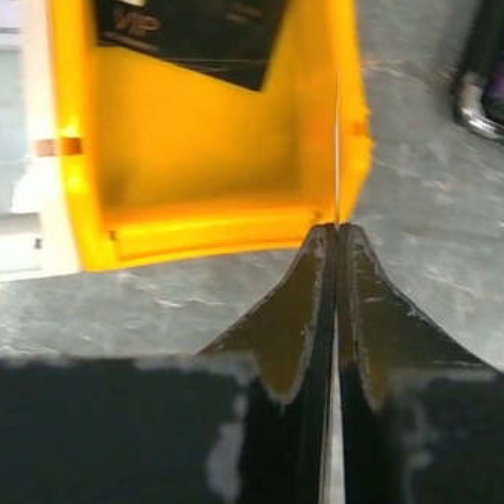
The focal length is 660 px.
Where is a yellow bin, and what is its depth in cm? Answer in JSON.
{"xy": [208, 164], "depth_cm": 33.7}
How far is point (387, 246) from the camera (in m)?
0.370
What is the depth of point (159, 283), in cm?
33.3
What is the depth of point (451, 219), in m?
0.383
